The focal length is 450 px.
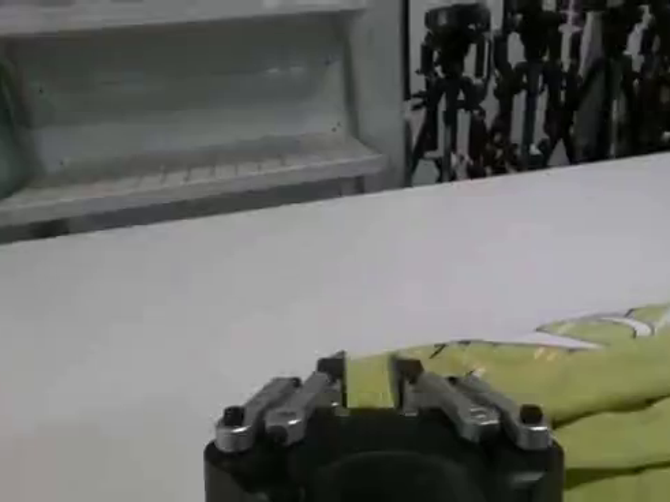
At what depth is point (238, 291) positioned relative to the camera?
0.41 m

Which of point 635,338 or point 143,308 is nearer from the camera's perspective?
point 635,338

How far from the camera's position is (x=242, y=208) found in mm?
1379

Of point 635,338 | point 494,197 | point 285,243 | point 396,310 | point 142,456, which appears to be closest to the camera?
point 142,456

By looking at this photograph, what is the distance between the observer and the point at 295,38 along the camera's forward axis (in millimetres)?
1274

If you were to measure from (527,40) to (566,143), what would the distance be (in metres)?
0.36

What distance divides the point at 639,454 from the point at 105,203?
3.351 ft

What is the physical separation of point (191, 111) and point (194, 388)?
1149 millimetres

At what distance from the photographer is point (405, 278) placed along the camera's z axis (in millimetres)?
403

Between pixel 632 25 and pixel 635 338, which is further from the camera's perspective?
pixel 632 25

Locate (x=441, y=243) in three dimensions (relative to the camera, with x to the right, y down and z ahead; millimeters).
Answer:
(111, -8, 467)

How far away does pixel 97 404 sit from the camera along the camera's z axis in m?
0.29

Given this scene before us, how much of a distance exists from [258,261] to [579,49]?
1.47 meters

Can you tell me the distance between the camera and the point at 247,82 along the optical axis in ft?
4.23

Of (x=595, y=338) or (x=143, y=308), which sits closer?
(x=595, y=338)

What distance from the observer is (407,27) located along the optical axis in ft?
2.94

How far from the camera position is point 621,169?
2.117ft

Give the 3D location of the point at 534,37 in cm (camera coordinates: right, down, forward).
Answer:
(55.4, -59.3, 124.3)

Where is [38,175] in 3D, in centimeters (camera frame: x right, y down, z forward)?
(-80.1, -20.4, 122.3)

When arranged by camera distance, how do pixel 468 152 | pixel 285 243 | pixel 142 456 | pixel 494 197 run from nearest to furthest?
pixel 142 456, pixel 285 243, pixel 494 197, pixel 468 152

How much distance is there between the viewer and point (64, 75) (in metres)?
1.19

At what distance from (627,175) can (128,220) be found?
1.24 metres

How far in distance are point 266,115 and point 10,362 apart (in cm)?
110.7
